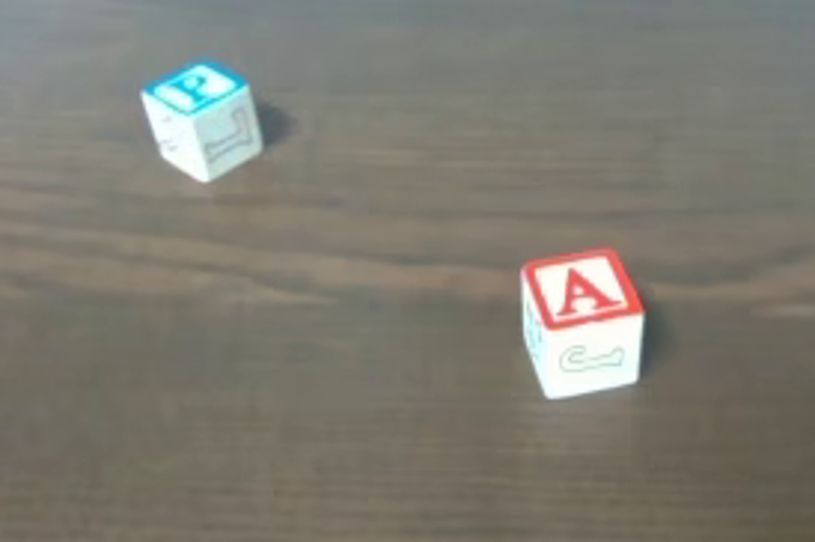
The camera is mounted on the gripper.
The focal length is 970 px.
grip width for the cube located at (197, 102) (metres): 0.040
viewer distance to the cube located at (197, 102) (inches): 13.9
